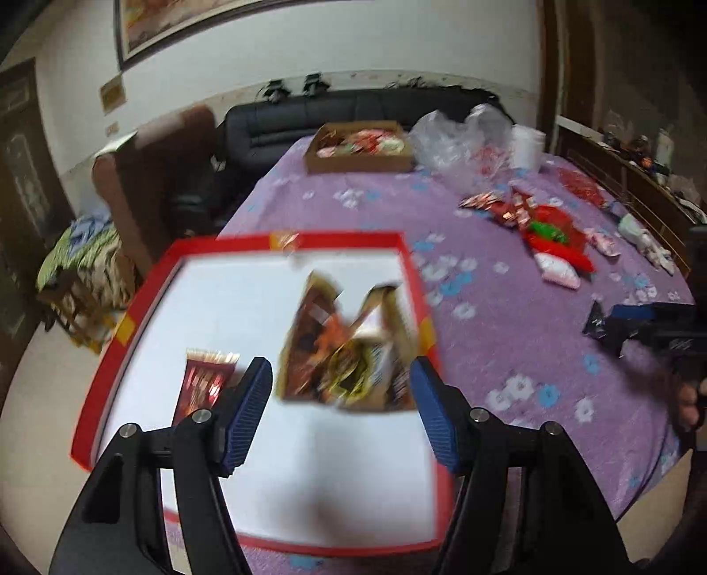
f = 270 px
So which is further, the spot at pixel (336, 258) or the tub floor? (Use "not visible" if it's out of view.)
not visible
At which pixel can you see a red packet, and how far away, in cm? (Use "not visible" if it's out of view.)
(203, 380), 16.3 centimeters
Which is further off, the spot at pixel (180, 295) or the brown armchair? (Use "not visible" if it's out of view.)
The brown armchair is deeper.
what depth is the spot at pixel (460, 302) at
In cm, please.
Somewhere near 23.6 centimeters.
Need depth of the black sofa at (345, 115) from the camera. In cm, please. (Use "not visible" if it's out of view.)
Maybe 130.7 centimeters.
